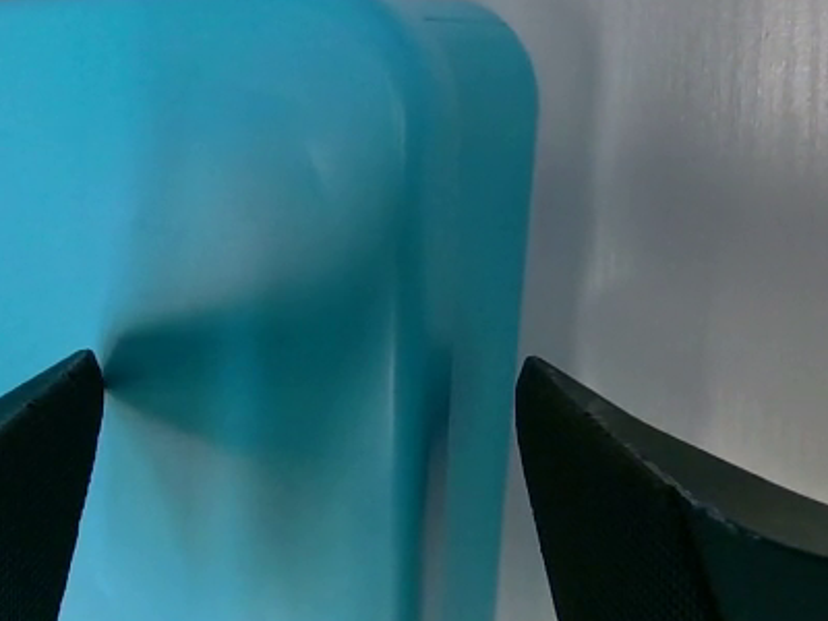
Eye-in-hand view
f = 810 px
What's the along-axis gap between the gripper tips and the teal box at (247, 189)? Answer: Something like 10 mm.
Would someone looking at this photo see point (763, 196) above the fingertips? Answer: Yes.
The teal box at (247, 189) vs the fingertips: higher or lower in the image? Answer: The teal box at (247, 189) is higher in the image.
